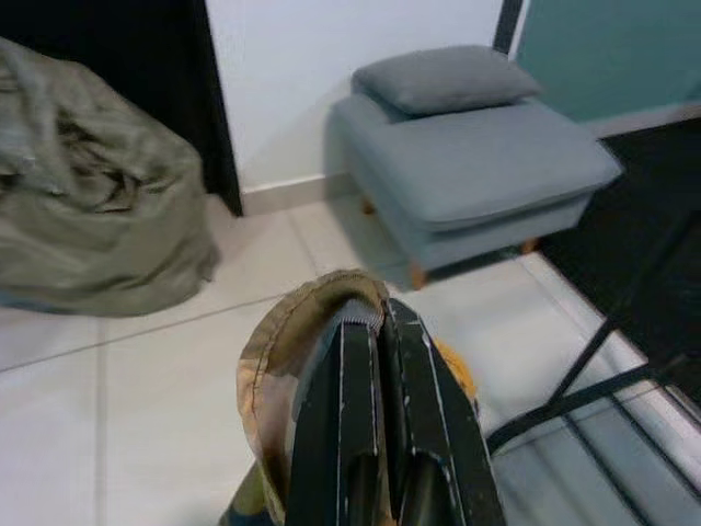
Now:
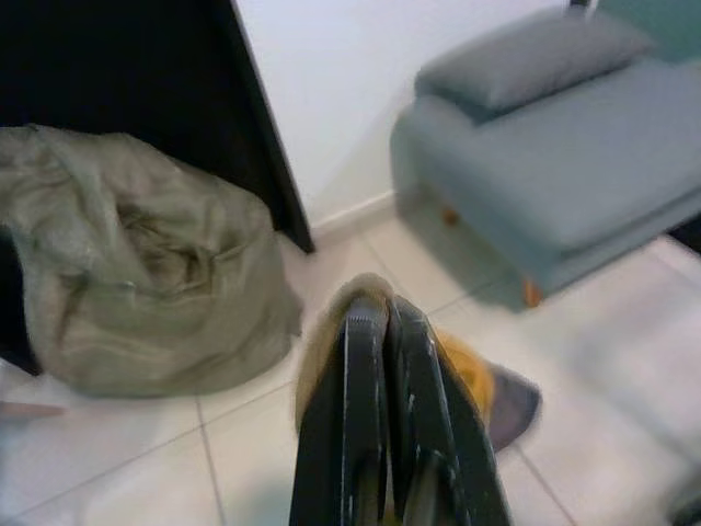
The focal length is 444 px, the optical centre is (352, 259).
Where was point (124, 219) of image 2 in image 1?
[63, 135]
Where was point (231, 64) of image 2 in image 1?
[190, 26]
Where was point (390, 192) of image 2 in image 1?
[320, 176]
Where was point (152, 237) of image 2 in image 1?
[86, 157]
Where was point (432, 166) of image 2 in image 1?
[351, 152]
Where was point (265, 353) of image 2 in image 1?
[173, 286]
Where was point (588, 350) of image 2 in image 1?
[452, 328]
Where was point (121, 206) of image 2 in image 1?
[61, 122]
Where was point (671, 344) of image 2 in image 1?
[519, 333]
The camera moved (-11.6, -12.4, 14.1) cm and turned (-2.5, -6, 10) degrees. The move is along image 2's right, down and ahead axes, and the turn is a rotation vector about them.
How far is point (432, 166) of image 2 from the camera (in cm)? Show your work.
In image 1: (351, 152)
Lens distortion: small
With the camera's turn undone = (351, 152) rotated by (2.5, 6, -10) degrees = (377, 129)
Parallax in x = 377 - 432 = -55 px
Pixels from centre = 377 - 352 = 25 px
Depth = (focal length × move right - pixels from centre × move ahead) / parallax = (444 × (-11.6) - 25 × 14.1) / (-55) = (-5150.4 - 352.5) / (-55) = -5502.9 / (-55) = 100.1 cm
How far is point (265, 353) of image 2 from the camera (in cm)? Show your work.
In image 1: (173, 286)
Lens distortion: small
With the camera's turn undone = (173, 286) rotated by (2.5, 6, -10) degrees = (231, 292)
Parallax in y = 292 - 353 = -61 px
Pixels from centre = 292 - 259 = 33 px
Depth = (focal length × move down - pixels from centre × move ahead) / parallax = (444 × (-12.4) - 33 × 14.1) / (-61) = (-5505.6 - 465.3) / (-61) = -5970.9 / (-61) = 97.9 cm
